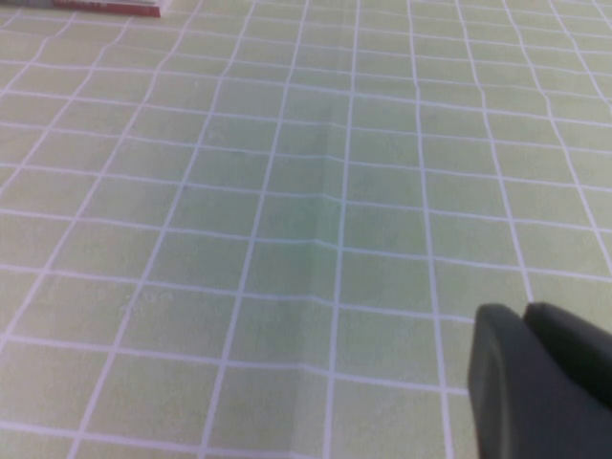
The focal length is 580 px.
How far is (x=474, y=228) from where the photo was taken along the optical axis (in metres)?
0.327

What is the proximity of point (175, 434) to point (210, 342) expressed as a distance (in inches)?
1.76

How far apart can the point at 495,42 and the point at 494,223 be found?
247mm

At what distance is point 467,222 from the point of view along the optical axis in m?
0.330

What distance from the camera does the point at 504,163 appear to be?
0.374 metres

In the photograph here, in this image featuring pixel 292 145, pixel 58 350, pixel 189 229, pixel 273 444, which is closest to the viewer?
pixel 273 444

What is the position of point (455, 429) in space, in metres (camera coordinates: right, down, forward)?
(0.064, 0.079, 0.236)

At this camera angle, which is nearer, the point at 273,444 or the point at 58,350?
the point at 273,444

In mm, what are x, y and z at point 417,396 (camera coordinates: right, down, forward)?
(50, 68, 246)

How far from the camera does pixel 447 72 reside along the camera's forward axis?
0.462m

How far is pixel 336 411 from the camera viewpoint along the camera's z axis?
238 millimetres

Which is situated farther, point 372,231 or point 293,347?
point 372,231

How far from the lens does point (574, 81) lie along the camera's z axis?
462mm

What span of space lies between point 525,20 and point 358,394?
0.446 m

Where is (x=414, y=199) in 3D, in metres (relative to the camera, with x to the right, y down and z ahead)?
(0.069, -0.022, 0.342)

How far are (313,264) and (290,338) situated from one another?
4.9 cm

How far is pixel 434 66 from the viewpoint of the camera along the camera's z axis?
0.467 m

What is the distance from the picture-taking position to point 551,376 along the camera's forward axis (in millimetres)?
69

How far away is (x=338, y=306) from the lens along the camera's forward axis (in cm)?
27.9

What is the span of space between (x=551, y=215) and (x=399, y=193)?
8.8cm

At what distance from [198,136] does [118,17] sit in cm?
19.4

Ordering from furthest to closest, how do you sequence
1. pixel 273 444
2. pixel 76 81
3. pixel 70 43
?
pixel 70 43
pixel 76 81
pixel 273 444

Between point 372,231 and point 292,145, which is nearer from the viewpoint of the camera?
point 372,231
